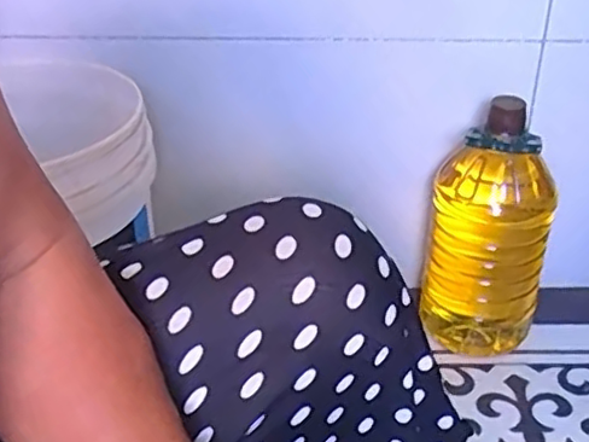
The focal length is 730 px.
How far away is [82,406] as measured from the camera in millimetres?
374

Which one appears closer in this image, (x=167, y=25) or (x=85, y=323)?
(x=85, y=323)

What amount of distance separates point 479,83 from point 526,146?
14.0 cm

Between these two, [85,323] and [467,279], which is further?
[467,279]

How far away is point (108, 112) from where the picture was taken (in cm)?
91.9

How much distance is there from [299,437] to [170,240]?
154mm

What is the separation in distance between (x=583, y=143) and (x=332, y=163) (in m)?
0.38

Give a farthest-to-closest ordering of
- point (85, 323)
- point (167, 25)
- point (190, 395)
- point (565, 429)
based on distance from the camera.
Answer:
point (167, 25) > point (565, 429) > point (190, 395) > point (85, 323)

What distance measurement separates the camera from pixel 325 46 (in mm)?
930

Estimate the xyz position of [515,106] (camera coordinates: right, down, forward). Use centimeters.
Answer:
(26.2, -13.5, 85.0)

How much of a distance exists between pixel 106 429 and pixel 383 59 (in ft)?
2.20

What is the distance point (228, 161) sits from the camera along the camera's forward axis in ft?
3.21

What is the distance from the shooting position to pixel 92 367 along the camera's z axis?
0.37 meters

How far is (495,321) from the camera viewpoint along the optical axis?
3.256 feet

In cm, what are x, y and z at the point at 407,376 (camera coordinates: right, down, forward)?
(7.8, 10.8, 50.3)

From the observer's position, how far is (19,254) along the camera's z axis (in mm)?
356

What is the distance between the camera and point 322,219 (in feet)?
1.53

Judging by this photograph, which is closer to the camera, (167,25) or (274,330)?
(274,330)

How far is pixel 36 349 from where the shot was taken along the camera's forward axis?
14.47 inches

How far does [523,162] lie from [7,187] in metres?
0.68

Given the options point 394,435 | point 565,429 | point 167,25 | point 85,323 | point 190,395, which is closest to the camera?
point 85,323

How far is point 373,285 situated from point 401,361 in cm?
7.0

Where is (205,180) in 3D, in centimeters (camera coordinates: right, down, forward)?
(-11.8, -5.4, 97.8)
